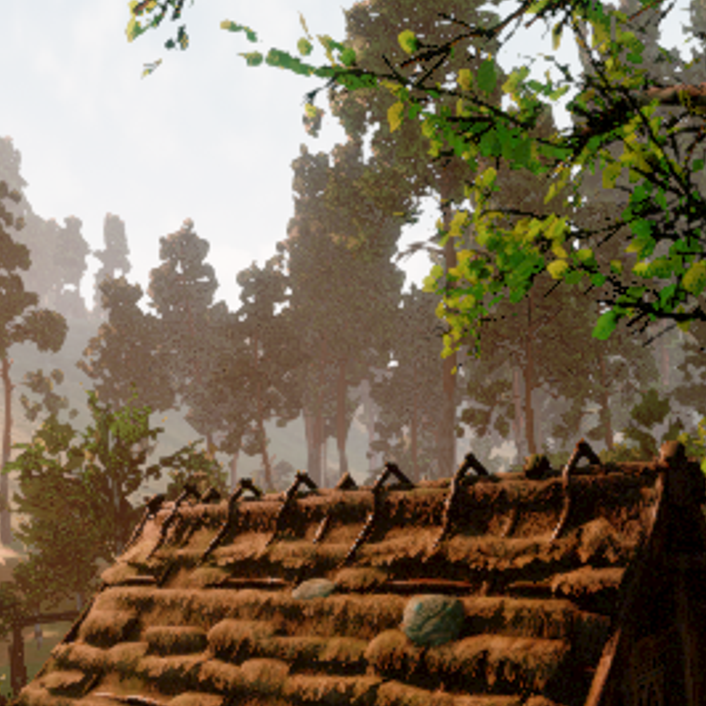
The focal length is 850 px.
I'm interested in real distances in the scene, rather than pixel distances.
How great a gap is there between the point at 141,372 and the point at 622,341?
137 feet

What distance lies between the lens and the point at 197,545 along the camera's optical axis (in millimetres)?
17312

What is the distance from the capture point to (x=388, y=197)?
6580 cm

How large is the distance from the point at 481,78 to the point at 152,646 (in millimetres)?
12705

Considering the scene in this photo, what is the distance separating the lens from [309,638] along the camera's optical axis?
12915 millimetres

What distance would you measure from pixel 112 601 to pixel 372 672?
786 centimetres

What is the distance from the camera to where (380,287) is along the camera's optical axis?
7890 cm

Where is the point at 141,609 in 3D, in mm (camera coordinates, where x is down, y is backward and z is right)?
(5304, -16619, -4343)

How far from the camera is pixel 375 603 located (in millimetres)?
12574

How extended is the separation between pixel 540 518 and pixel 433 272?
6571mm

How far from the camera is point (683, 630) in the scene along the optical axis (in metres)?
12.4

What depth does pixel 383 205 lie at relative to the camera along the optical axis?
2622 inches

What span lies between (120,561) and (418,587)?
29.1 ft

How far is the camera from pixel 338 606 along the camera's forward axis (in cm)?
1300

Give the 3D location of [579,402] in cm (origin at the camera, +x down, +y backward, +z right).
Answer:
(446, -6785, 1779)

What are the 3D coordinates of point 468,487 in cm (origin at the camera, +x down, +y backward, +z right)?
(225, -1358, 185)

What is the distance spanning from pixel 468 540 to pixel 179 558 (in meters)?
7.32

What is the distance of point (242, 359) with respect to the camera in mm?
70997
